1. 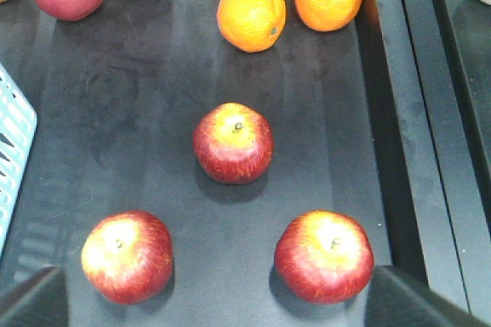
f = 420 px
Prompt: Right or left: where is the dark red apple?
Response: Right

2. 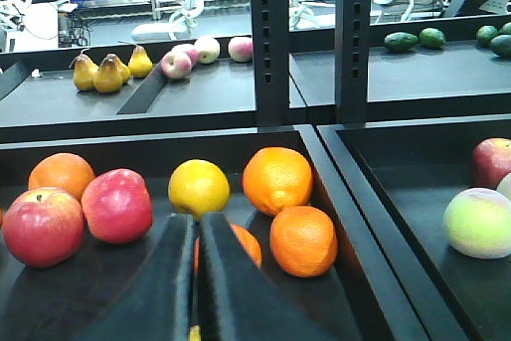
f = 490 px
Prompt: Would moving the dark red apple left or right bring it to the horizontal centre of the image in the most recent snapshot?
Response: Right

